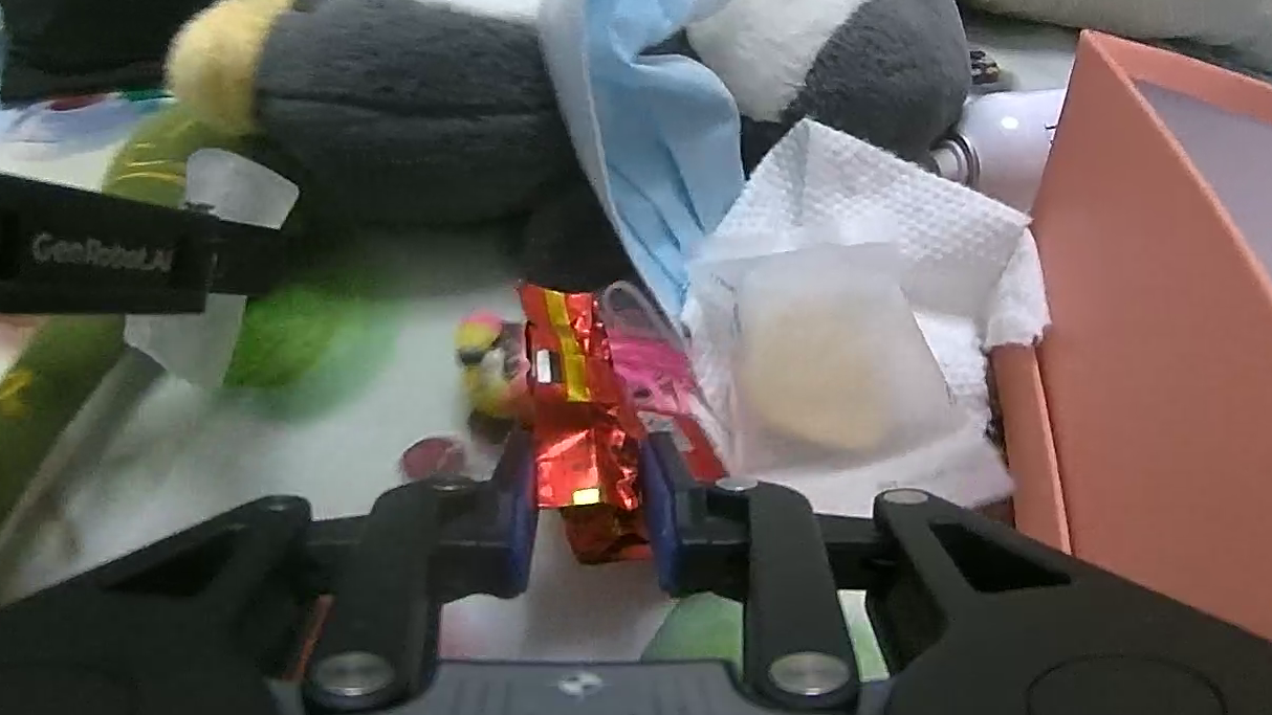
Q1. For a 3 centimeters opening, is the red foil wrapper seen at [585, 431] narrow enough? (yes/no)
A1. Yes.

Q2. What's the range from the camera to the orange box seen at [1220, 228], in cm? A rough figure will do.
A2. Around 12 centimeters.

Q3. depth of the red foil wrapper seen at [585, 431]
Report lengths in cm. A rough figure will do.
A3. About 14 centimeters from the camera.

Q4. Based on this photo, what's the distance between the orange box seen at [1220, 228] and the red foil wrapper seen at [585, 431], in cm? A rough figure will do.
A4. Around 14 centimeters.

